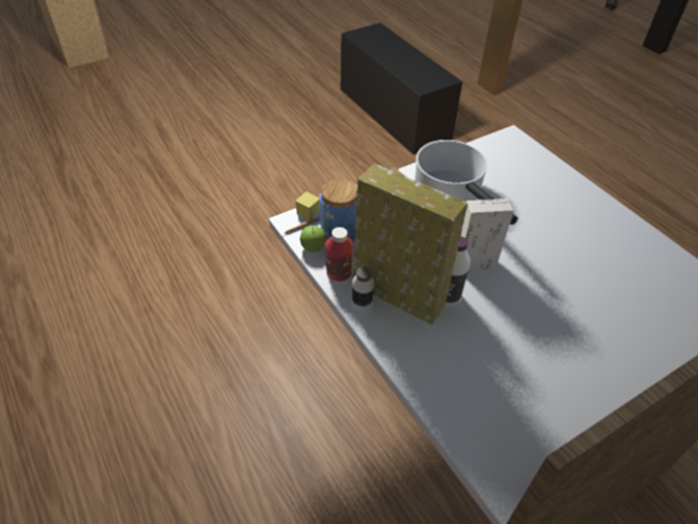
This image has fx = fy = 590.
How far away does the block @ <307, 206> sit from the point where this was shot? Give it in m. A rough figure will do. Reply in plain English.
Estimated at 1.4 m.
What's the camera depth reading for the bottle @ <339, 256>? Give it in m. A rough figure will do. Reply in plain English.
Maybe 1.2 m.
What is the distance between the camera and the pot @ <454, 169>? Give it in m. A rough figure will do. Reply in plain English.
1.5 m.
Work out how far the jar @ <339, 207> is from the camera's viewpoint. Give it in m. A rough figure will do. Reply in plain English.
The depth is 1.3 m.
